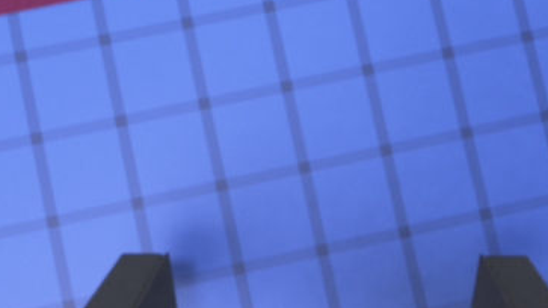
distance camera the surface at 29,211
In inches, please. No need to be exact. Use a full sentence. The camera is separated from the surface at 29,211 by 6 inches.
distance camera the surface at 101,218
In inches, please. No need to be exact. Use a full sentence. The camera is separated from the surface at 101,218 by 6 inches.
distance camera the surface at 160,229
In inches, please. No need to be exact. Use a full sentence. The camera is separated from the surface at 160,229 by 6 inches.
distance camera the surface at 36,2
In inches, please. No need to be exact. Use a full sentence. The camera is separated from the surface at 36,2 by 45 inches.
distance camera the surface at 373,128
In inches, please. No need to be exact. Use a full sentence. The camera is separated from the surface at 373,128 by 6 inches.
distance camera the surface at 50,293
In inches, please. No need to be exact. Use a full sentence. The camera is separated from the surface at 50,293 by 6 inches.
